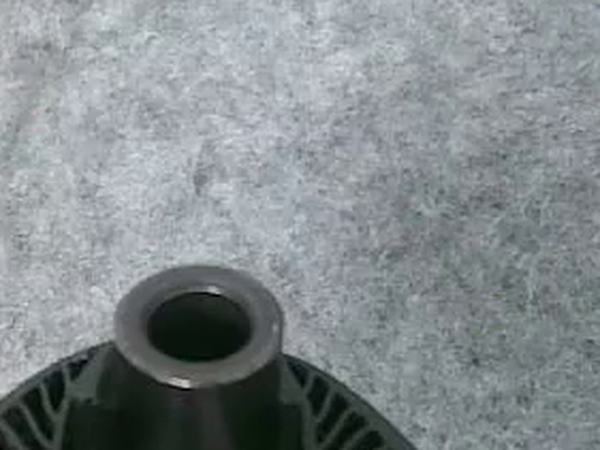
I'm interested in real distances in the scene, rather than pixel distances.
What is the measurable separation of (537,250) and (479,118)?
37mm

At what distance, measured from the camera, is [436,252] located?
0.231m

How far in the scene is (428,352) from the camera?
223 millimetres

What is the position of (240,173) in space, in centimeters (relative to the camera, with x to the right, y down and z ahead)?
(-1.5, -1.3, 24.8)

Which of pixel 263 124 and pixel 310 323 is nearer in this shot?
pixel 310 323

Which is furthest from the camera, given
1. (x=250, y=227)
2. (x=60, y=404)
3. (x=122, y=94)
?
(x=122, y=94)

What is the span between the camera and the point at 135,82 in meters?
0.265

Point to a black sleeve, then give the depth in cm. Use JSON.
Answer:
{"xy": [197, 419], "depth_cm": 11.1}

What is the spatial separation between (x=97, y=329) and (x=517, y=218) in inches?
4.22

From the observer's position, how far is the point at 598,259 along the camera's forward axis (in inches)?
8.76

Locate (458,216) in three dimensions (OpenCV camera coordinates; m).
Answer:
(0.038, -0.002, 0.233)

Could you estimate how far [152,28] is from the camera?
0.885ft

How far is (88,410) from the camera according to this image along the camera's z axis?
0.115 meters

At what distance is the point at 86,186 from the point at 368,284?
8.2cm

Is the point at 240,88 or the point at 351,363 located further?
the point at 240,88

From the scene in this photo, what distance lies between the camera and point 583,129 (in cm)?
23.4

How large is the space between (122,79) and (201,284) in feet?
0.510

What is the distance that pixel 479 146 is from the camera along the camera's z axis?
0.237 meters
